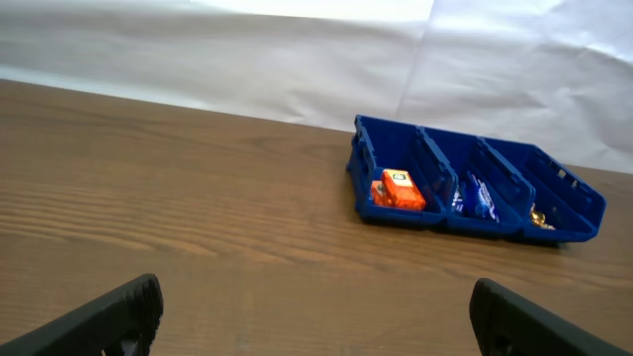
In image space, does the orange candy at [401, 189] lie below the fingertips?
no

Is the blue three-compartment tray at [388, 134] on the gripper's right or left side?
right

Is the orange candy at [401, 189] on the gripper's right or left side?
right

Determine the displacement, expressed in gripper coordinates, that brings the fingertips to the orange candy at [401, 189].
right by 9.3 cm, down by 11.1 cm, forward by 27.7 cm

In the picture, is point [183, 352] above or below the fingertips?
below

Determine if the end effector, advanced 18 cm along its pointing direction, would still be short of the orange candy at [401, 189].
yes

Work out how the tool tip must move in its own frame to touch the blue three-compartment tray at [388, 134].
right by 9.3 cm, down by 8.3 cm, forward by 39.9 cm

